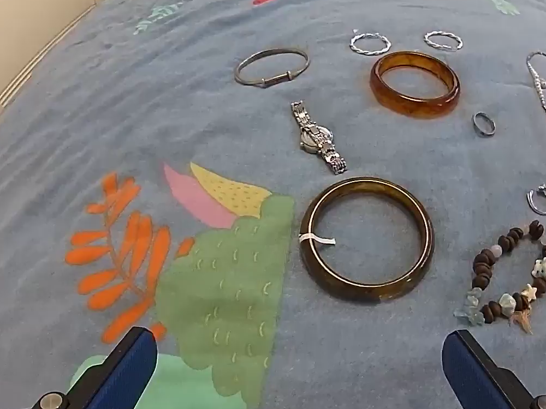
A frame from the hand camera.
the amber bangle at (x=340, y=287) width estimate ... 7.5 cm.
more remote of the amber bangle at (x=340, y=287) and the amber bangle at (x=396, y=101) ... The amber bangle at (x=396, y=101).
